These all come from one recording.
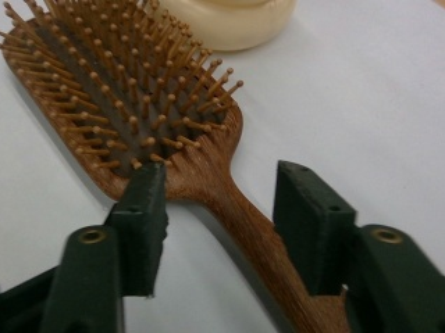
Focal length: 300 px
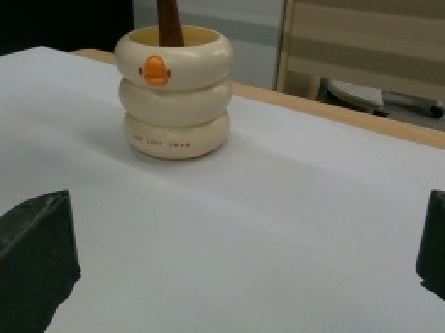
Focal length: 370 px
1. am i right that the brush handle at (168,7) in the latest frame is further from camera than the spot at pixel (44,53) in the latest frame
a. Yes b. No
b.
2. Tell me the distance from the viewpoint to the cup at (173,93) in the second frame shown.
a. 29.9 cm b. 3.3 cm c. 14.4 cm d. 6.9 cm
a.
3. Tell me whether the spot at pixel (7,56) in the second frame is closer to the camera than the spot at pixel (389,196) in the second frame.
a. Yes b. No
b.
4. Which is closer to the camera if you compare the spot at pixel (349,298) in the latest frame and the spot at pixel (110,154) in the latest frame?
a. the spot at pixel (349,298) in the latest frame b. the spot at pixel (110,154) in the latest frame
a.
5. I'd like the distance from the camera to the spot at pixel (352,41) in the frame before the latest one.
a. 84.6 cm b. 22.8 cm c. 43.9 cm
b.
